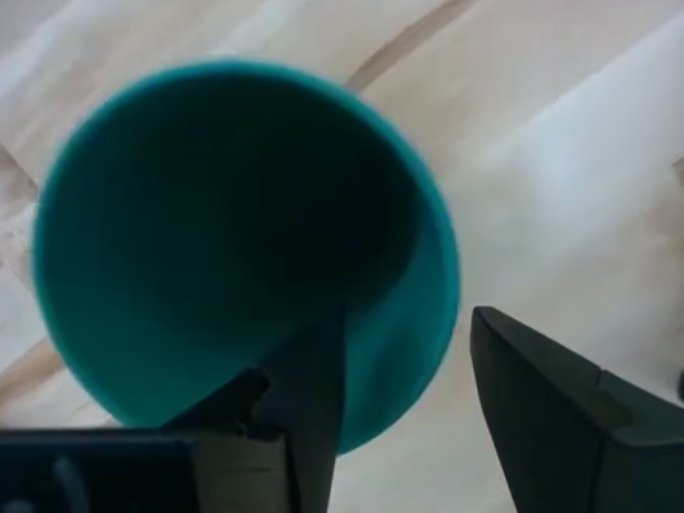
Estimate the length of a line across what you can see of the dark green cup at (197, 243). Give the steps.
Physical size ≈ 8.1 cm
Endpoints: (34, 222), (460, 279)
Apparent size = √((460 - 34)² + (279 - 222)²) = 430 px
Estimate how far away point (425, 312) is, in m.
0.11
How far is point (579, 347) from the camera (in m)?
0.21
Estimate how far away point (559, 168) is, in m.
0.19
